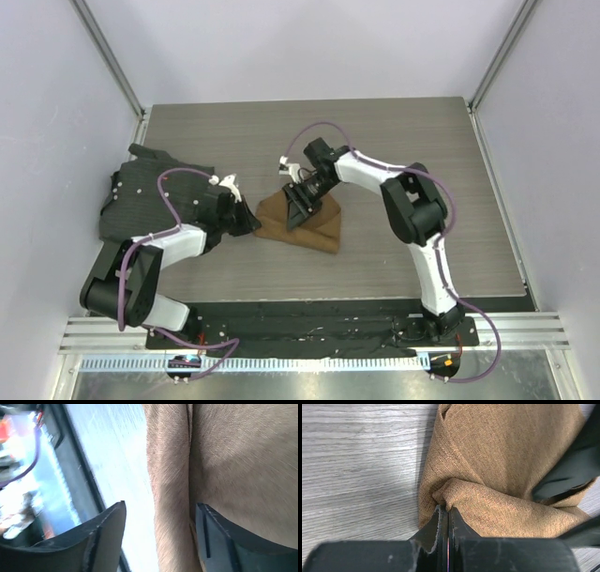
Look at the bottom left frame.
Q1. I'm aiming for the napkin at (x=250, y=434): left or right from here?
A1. right

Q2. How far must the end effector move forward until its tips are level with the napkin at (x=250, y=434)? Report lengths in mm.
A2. ~20 mm

